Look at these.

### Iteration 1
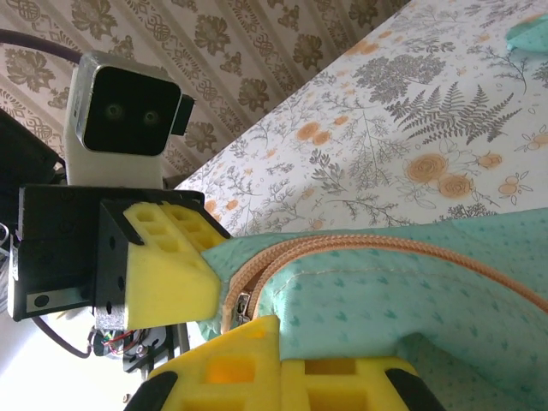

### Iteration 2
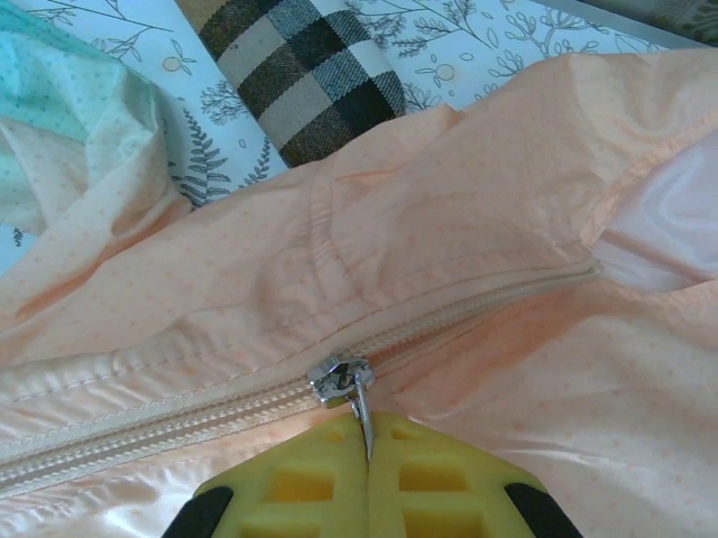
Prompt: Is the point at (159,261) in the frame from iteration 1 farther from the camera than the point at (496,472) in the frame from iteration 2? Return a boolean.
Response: true

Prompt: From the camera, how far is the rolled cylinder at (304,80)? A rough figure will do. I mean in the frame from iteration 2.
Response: 17 cm

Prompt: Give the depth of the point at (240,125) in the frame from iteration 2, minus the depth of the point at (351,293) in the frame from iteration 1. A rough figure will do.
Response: 13 cm

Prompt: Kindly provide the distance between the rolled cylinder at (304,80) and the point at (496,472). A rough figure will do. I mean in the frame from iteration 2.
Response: 16 cm

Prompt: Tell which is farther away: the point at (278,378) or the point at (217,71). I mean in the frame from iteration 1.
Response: the point at (217,71)

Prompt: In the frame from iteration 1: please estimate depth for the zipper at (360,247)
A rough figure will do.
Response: 9 cm

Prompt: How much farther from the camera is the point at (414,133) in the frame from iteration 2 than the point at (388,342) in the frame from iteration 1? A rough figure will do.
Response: 11 cm

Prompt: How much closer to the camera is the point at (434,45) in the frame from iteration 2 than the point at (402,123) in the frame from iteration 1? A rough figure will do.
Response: 19 cm

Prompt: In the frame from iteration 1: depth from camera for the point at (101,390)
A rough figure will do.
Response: 40 cm

